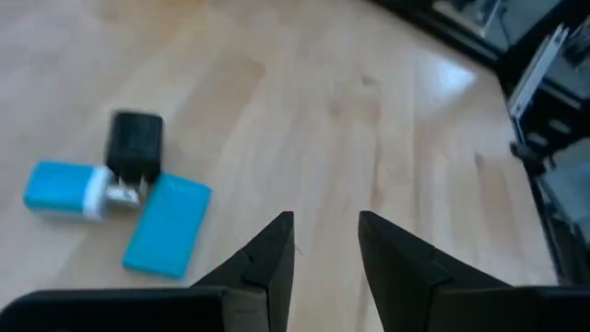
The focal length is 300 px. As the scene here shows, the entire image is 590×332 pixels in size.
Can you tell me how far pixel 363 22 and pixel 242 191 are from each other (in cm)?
35.4

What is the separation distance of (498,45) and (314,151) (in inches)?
19.65

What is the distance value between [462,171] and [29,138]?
0.401 metres

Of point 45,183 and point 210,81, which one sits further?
point 210,81

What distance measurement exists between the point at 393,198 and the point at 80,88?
0.279 metres

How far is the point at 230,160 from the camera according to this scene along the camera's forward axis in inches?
9.49

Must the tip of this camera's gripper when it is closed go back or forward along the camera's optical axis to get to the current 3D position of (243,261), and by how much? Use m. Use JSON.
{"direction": "back", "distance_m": 0.041}

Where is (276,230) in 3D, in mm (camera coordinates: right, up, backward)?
(-6, -18, -88)

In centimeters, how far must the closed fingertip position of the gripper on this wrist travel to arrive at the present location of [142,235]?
12.1

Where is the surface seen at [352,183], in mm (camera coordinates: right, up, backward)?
(51, -13, -278)

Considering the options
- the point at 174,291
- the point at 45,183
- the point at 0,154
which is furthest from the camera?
the point at 0,154

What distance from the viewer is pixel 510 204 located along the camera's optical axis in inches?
13.83

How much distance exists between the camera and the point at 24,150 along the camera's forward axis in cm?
18.9

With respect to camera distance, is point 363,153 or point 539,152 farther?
point 539,152

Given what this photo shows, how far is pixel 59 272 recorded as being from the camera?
0.164 metres

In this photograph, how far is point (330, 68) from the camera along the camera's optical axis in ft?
1.167

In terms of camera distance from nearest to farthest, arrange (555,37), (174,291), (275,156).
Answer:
(174,291) < (275,156) < (555,37)

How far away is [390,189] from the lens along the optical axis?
0.291 m

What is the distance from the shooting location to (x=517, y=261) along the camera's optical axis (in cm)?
30.5

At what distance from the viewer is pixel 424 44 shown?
1.607 ft

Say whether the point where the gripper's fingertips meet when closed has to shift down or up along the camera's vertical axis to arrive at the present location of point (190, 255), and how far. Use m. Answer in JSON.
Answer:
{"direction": "down", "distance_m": 0.034}

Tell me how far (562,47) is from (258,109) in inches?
21.30

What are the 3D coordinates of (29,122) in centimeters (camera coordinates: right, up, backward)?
(-18.0, 3.2, -19.9)

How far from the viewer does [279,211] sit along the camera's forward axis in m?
0.234

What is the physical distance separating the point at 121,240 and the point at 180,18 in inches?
9.15

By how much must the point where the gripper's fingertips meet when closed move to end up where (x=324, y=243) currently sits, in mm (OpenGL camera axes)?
(11, -39, -125)

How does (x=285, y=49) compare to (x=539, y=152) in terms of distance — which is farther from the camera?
(x=539, y=152)
